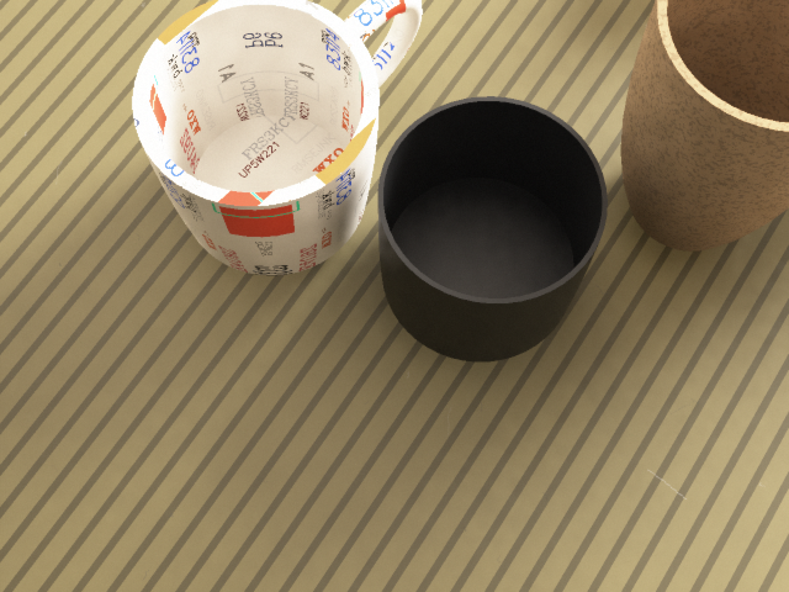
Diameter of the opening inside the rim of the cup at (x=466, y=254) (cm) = 7.2
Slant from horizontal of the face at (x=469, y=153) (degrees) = 89
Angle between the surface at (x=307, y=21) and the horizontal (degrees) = 88
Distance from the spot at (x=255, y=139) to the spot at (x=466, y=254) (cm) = 9.6
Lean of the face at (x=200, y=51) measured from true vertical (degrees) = 2
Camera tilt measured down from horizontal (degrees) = 69
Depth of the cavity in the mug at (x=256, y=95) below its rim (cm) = 6.7
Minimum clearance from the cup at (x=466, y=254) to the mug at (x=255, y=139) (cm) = 0.7
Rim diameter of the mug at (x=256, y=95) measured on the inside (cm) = 7.2
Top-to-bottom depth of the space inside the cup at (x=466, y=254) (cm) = 5.5
